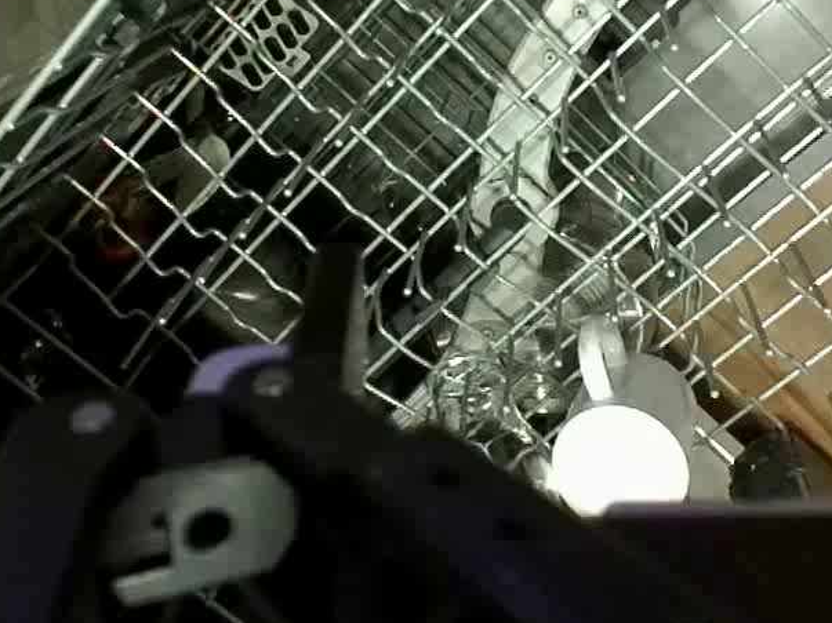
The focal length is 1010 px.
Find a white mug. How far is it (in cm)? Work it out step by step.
Position in the image: (622, 440)
Opposite edges: (572, 413), (693, 423)
Apparent span = sqrt((693 - 572)^2 + (423 - 413)^2) = 121 px
True span ≈ 7.3 cm
Distance from the camera = focal length * true span / apparent span = 1010 * 7.3 / 121 = 60.9 cm
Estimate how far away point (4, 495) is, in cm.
9.6
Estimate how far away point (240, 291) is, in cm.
71.0
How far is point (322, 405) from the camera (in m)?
0.11
